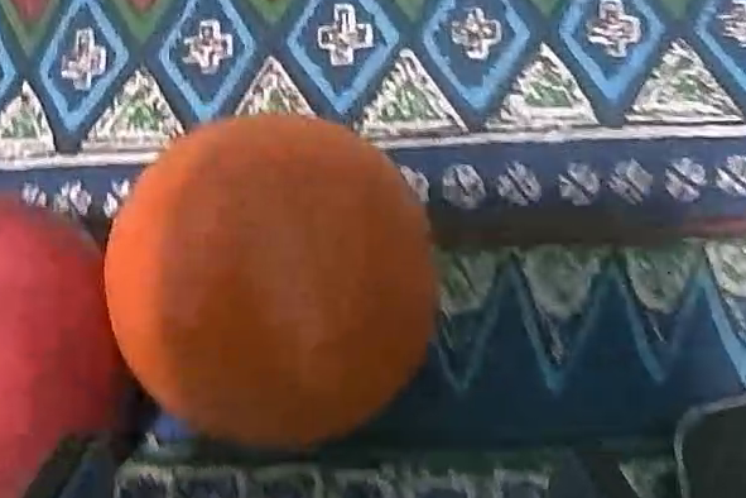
How about the large orange at (x=272, y=273), does it exceed 1in across? True or false? Answer: True.
